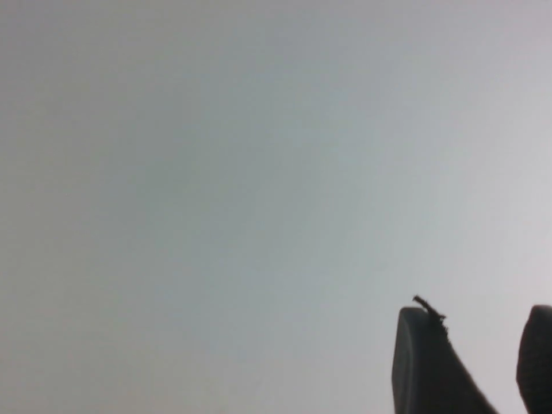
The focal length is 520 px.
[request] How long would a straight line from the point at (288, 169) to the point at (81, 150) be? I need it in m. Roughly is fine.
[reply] ~0.18m
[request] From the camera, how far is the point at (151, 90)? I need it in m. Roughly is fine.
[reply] The camera is 0.46m from the point at (151, 90).
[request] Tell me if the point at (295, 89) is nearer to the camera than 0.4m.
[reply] No
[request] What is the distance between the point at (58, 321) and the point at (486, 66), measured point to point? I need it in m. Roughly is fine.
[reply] Around 0.47m, point to point.
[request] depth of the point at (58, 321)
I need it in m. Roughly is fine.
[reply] I'd say 0.47m.
